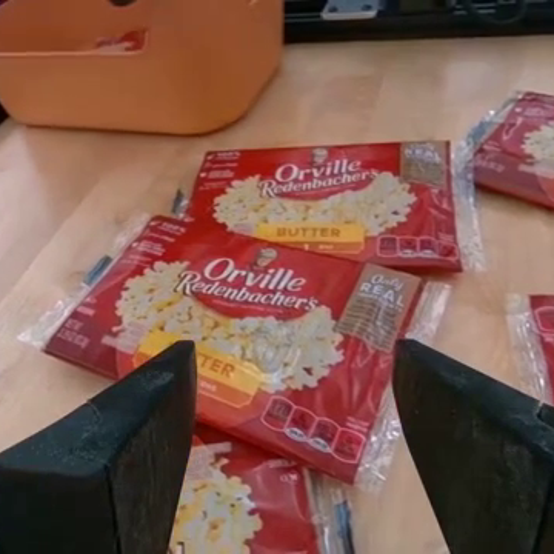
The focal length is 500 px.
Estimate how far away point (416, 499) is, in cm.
18.7
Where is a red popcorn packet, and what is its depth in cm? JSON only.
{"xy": [365, 202], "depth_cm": 28.5}
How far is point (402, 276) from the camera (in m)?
0.24
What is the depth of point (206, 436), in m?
0.21
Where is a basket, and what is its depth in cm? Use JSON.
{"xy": [157, 66], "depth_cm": 35.4}
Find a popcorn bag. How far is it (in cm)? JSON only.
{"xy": [259, 508], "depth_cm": 18.4}
